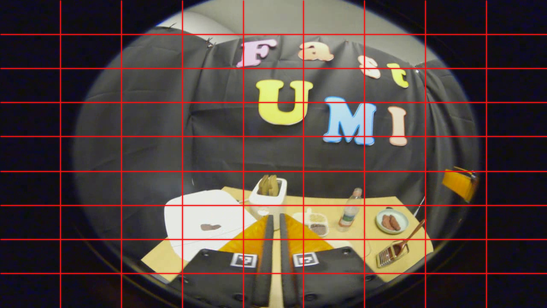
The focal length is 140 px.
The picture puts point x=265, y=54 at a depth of 0.715m.
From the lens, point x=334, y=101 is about 0.733m away.
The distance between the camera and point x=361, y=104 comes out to 0.691m.
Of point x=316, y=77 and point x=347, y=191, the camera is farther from point x=347, y=191.
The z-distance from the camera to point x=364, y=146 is 0.749m.
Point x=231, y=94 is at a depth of 0.822m.
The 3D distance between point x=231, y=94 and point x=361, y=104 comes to 0.873m.
